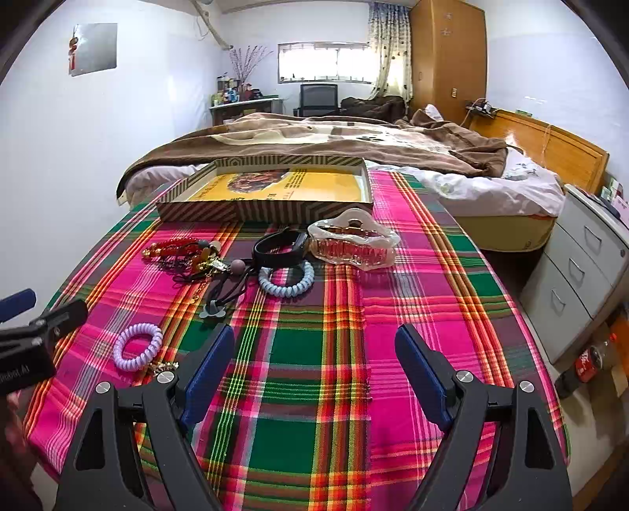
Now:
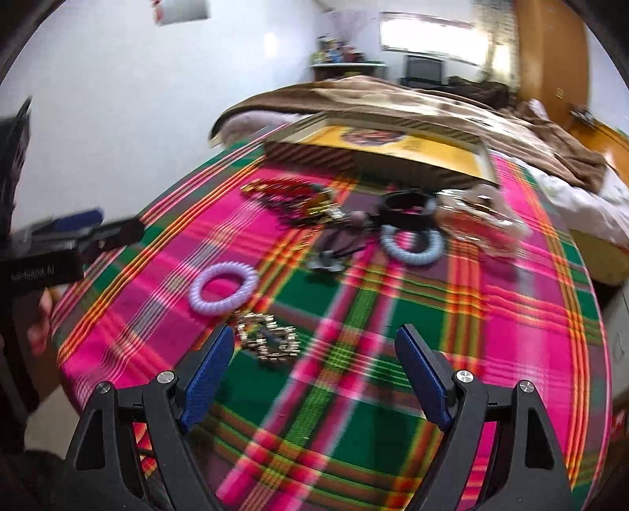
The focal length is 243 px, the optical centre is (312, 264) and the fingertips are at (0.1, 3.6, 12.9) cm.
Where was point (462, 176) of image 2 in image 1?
[333, 205]
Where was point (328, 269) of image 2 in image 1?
[215, 315]
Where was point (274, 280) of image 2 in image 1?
[175, 333]
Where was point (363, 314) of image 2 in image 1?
[249, 348]
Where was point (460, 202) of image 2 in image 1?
[328, 231]
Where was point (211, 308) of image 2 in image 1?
[131, 365]
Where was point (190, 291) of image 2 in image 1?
[113, 354]
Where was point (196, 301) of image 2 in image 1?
[119, 361]
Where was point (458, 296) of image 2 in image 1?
[335, 314]
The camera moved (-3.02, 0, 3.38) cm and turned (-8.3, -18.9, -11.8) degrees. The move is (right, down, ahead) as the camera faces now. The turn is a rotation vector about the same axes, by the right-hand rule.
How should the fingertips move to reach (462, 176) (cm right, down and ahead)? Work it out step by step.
Match in image 1: (333, 205)
Lens distortion: too large to triangulate
Depth by eye ≈ 21.0 cm
Right of the camera ≈ 16.0 cm
Down from the camera ≈ -9.3 cm
From the fingertips = (right, down, depth) - fingertips = (16.0, -9.3, 21.0) - (0.1, 3.6, 12.9) = (15.9, -12.9, 8.1) cm
If I closed now, would that point be between the fingertips? no
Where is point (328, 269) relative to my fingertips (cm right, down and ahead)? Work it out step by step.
Match in image 1: (215, 315)
Lens distortion: too large to triangulate
Depth by eye ≈ 16.7 cm
Right of the camera = (x - centre x) × depth / focal length = (328 - 312) × 16.7 / 243 = 1.1 cm
Down from the camera = (y - centre y) × depth / focal length = (269 - 264) × 16.7 / 243 = 0.3 cm
From the fingertips = (right, down, depth) - fingertips = (1.1, 0.3, 16.7) - (0.1, 3.6, 12.9) = (1.0, -3.3, 3.8) cm
If I closed now, would that point be between the fingertips? no
